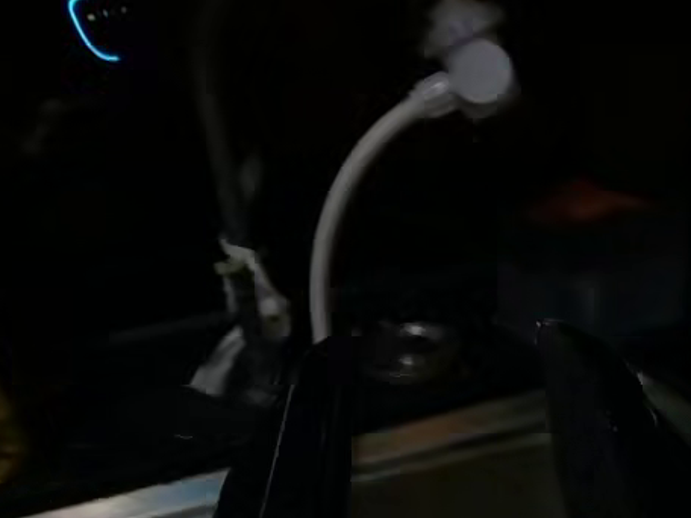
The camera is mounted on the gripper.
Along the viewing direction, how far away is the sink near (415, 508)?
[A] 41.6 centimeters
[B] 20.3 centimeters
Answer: [A] 41.6 centimeters
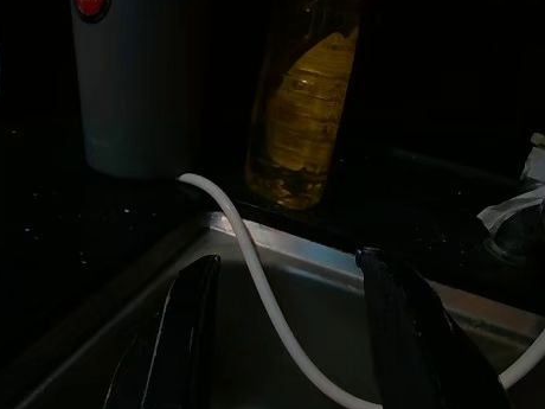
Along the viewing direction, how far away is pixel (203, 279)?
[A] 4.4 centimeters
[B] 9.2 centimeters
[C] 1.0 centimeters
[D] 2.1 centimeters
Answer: [B] 9.2 centimeters
